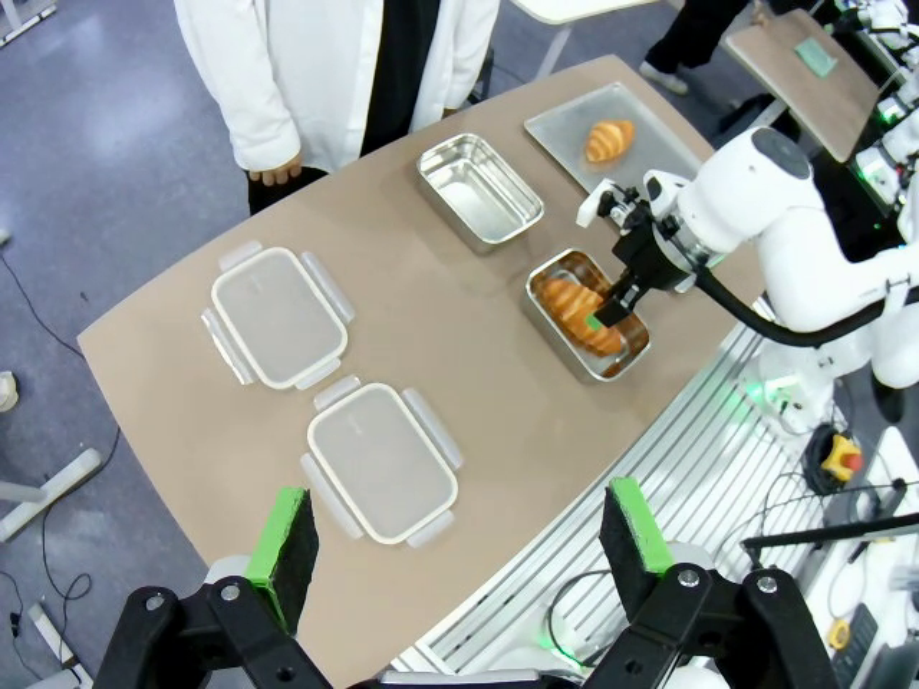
Give your best guess for how wide the container @ (x=490, y=207) is. Measure in millimetres. Leave out the unit.
185
What distance is there between the container @ (x=490, y=207) and the golden croissant-shaped bread @ (x=610, y=137), in millimetres? Leave out the unit.
282
